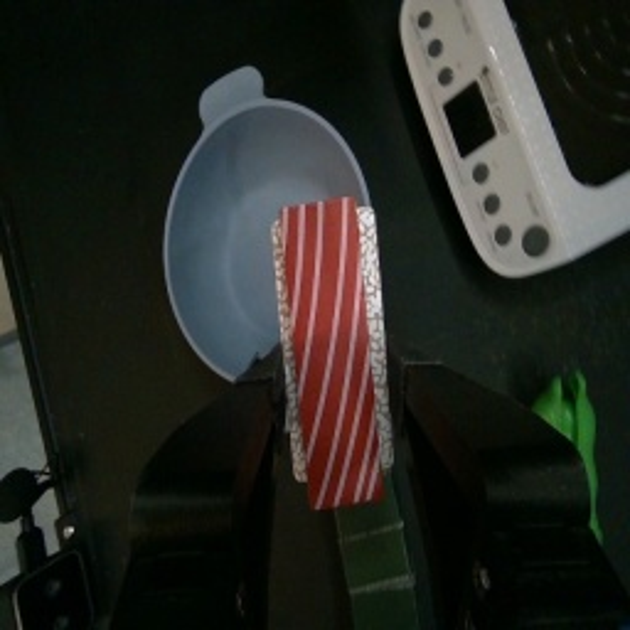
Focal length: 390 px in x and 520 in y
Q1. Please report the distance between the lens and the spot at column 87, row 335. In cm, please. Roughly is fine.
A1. Roughly 28 cm from the viewpoint.

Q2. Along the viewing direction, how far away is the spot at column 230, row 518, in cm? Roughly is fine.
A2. Looks like 7 cm.

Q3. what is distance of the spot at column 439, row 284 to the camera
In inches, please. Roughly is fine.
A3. Depth: 9 in.

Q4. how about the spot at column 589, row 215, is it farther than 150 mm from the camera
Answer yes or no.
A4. yes

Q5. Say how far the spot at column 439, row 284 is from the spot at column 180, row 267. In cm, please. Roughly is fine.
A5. 16 cm

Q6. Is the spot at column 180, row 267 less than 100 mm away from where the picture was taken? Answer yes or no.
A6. no

